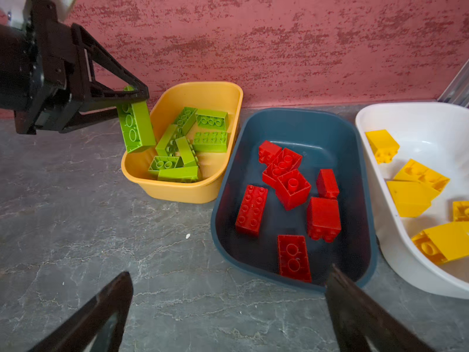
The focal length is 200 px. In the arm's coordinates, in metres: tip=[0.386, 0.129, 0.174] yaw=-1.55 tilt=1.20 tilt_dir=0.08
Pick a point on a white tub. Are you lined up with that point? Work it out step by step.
White tub: pixel (443, 136)
Going straight down, the gripper lands at: (247, 325)
Error right in the picture ~ 0.324 m
Error up in the picture ~ 0.211 m
Picture right, in the arm's axes = (cos(yaw), sin(yaw)) = (cos(-1.55), sin(-1.55)) = (0.021, -1.000)
Picture up, in the arm's axes = (-sin(yaw), cos(yaw)) = (1.000, 0.021)
Move = error right * picture right + error up * picture up = 0.324 * (0.021, -1.000) + 0.211 * (1.000, 0.021) = (0.218, -0.320) m
New position = tip + move = (0.386, 0.129) + (0.218, -0.320) = (0.604, -0.191) m
Distance to move = sqrt(0.218**2 + (-0.320)**2) = 0.387 m
Lined up (within 0.02 m)? 0.387 >= 0.02, so no
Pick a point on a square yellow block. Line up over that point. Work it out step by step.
Square yellow block: pixel (443, 242)
Going straight down, the gripper lands at: (247, 325)
Error right in the picture ~ 0.214 m
Error up in the picture ~ 0.058 m
Picture right, in the arm's axes = (cos(yaw), sin(yaw)) = (cos(-1.55), sin(-1.55)) = (0.021, -1.000)
Picture up, in the arm's axes = (-sin(yaw), cos(yaw)) = (1.000, 0.021)
Move = error right * picture right + error up * picture up = 0.214 * (0.021, -1.000) + 0.058 * (1.000, 0.021) = (0.062, -0.213) m
New position = tip + move = (0.386, 0.129) + (0.062, -0.213) = (0.448, -0.084) m
Distance to move = sqrt(0.062**2 + (-0.213)**2) = 0.222 m
Lined up before moving (within 0.02 m)? 0.222 >= 0.02, so no
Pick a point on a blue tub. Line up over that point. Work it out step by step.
Blue tub: pixel (316, 133)
Going straight down, the gripper lands at: (247, 325)
Error right in the picture ~ 0.138 m
Error up in the picture ~ 0.236 m
Picture right, in the arm's axes = (cos(yaw), sin(yaw)) = (cos(-1.55), sin(-1.55)) = (0.021, -1.000)
Picture up, in the arm's axes = (-sin(yaw), cos(yaw)) = (1.000, 0.021)
Move = error right * picture right + error up * picture up = 0.138 * (0.021, -1.000) + 0.236 * (1.000, 0.021) = (0.239, -0.133) m
New position = tip + move = (0.386, 0.129) + (0.239, -0.133) = (0.625, -0.004) m
Distance to move = sqrt(0.239**2 + (-0.133)**2) = 0.274 m
Lined up before moving (within 0.02 m)? 0.274 >= 0.02, so no
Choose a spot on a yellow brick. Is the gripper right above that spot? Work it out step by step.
Yellow brick: pixel (385, 147)
Going straight down, the gripper lands at: (247, 325)
Error right in the picture ~ 0.224 m
Error up in the picture ~ 0.192 m
Picture right, in the arm's axes = (cos(yaw), sin(yaw)) = (cos(-1.55), sin(-1.55)) = (0.021, -1.000)
Picture up, in the arm's axes = (-sin(yaw), cos(yaw)) = (1.000, 0.021)
Move = error right * picture right + error up * picture up = 0.224 * (0.021, -1.000) + 0.192 * (1.000, 0.021) = (0.197, -0.220) m
New position = tip + move = (0.386, 0.129) + (0.197, -0.220) = (0.583, -0.091) m
Distance to move = sqrt(0.197**2 + (-0.220)**2) = 0.295 m
Lined up (within 0.02 m)? 0.295 >= 0.02, so no
